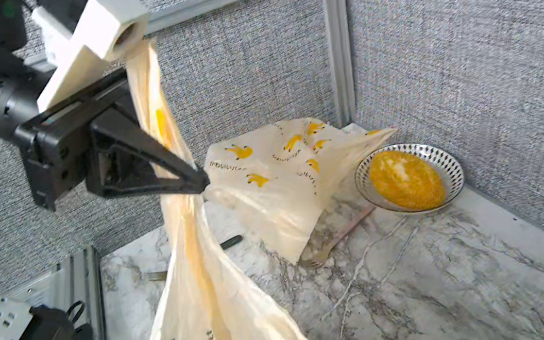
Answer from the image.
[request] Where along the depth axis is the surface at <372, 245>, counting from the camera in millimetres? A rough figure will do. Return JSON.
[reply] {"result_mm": 636}
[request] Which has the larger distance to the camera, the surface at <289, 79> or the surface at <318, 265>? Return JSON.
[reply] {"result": "surface at <289, 79>"}
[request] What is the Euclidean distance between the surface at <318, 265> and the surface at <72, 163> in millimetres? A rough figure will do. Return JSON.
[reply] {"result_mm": 484}
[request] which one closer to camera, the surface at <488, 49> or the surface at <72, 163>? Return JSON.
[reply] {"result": "surface at <72, 163>"}
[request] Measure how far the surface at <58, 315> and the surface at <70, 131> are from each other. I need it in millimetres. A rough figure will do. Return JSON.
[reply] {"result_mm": 407}
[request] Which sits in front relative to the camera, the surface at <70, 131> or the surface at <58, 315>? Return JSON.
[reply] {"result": "surface at <70, 131>"}
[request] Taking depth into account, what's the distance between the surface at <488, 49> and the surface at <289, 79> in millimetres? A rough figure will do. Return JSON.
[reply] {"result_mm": 471}
